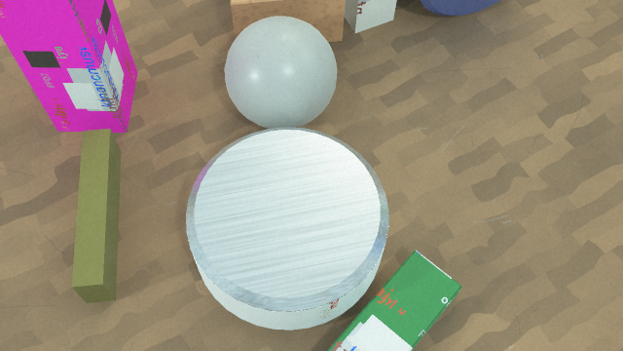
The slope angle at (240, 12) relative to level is 90°.
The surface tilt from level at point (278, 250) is 0°.
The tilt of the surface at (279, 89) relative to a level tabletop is 51°.
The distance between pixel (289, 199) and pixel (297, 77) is 56 mm.
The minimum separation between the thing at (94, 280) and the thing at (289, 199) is 35 mm.
